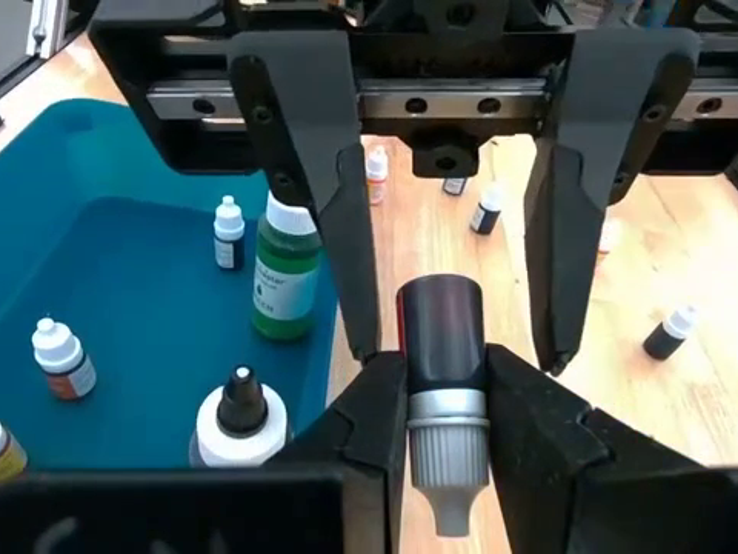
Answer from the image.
depth reading for the grey ribbed collar near (448, 416):
87 millimetres.
depth reading for the small dark food coloring bottle near (442, 333):
94 millimetres.
depth reading for the point at (83, 165):
332 millimetres.
